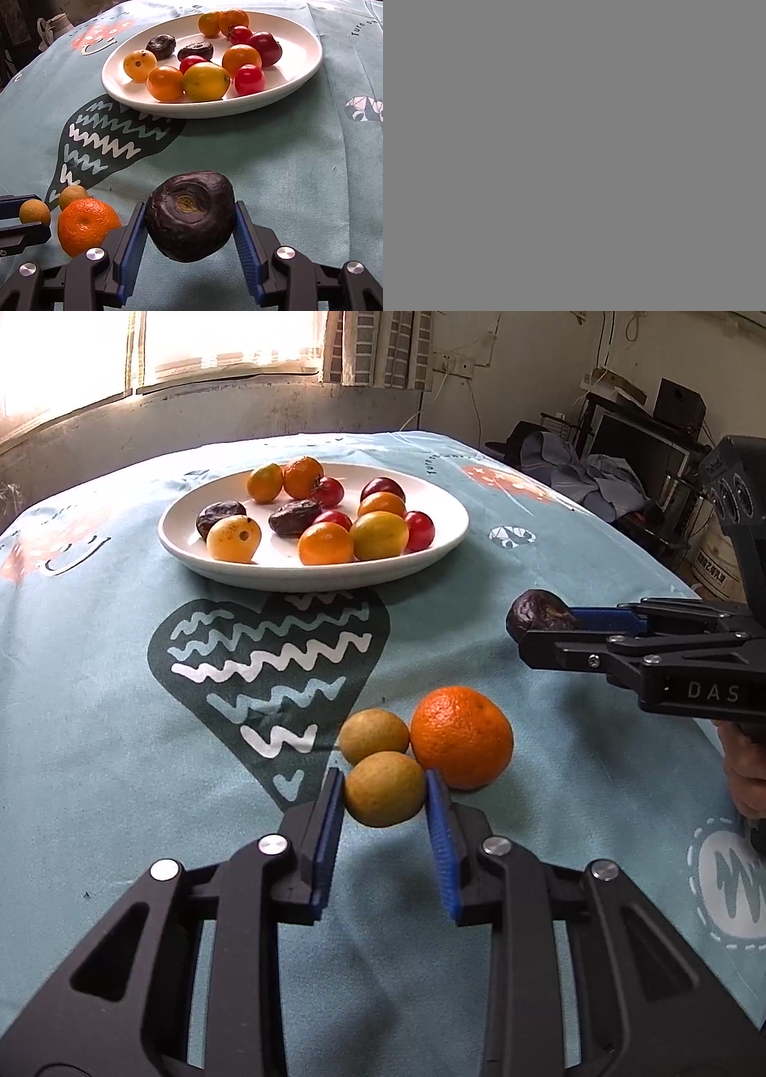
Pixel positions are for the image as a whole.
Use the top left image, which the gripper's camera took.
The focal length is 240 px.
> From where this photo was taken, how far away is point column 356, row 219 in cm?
approximately 12.1 cm
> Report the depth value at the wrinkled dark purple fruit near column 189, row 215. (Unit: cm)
approximately 10.5 cm
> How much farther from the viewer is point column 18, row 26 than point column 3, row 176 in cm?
approximately 94.9 cm
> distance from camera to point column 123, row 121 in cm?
approximately 23.5 cm
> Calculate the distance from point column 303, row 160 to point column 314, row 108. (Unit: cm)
approximately 6.1 cm
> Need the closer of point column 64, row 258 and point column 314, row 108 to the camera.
point column 64, row 258
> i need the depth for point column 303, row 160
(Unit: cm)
approximately 16.0 cm
